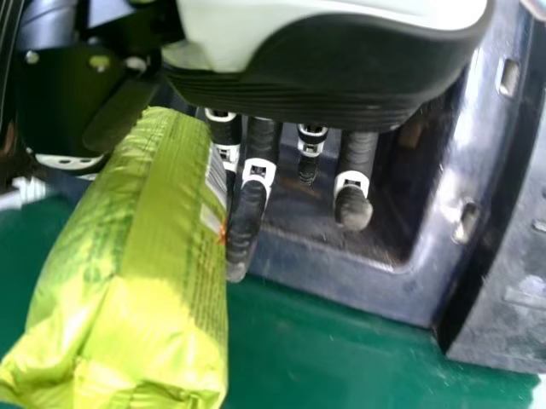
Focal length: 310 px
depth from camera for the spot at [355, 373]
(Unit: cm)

14.9 cm.

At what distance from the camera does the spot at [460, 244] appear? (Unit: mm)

175 mm.

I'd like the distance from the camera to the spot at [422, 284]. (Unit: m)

0.184 m.

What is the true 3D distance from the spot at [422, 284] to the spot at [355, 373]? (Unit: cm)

7.3 cm.

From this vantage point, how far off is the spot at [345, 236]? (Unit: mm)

223 mm.

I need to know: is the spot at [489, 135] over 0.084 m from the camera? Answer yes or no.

Yes.

